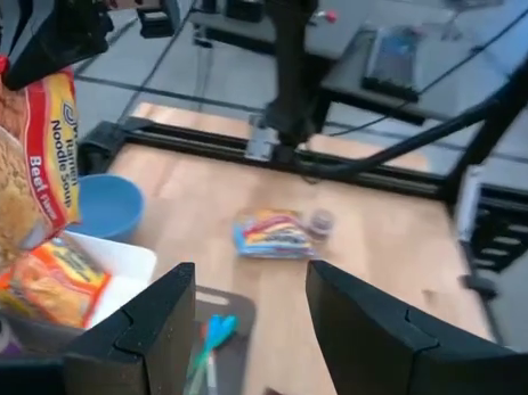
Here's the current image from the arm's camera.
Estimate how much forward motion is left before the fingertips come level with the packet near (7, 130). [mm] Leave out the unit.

144

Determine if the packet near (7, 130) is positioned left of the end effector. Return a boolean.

true

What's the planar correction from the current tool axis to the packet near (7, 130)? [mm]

145 to the left, 22 up

